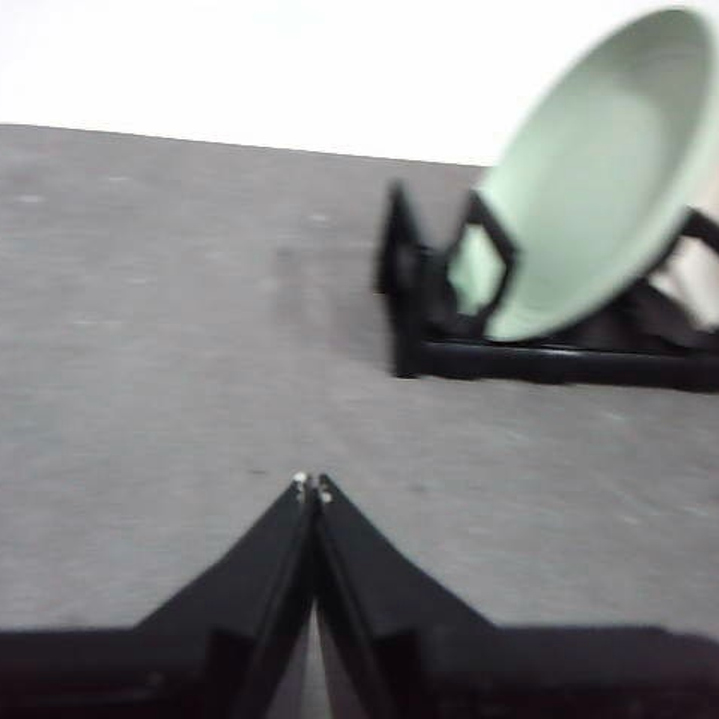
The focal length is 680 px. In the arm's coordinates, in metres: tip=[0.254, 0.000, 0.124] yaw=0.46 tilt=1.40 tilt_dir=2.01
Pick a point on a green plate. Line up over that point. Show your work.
Green plate: pixel (592, 186)
Spot straight below the gripper: below the image
Error right in the image ≈ 0.167 m
Error up in the image ≈ 0.297 m
Image right, in the arm's axes = (cos(yaw), sin(yaw)) = (cos(0.46), sin(0.46)) = (0.896, 0.444)
Image up, in the arm's axes = (-sin(yaw), cos(yaw)) = (-0.444, 0.896)
Move = error right · image right + error up · image up = 0.167 · (0.896, 0.444) + 0.297 · (-0.444, 0.896) = (0.018, 0.340) m
Goal = tip + move = (0.254, 0.000) + (0.018, 0.340) = (0.272, 0.340) m
Length of the move = √(0.018² + 0.340²) = 0.340 m
Already lined up (within 0.02 m)? 0.340 ≥ 0.02, so no
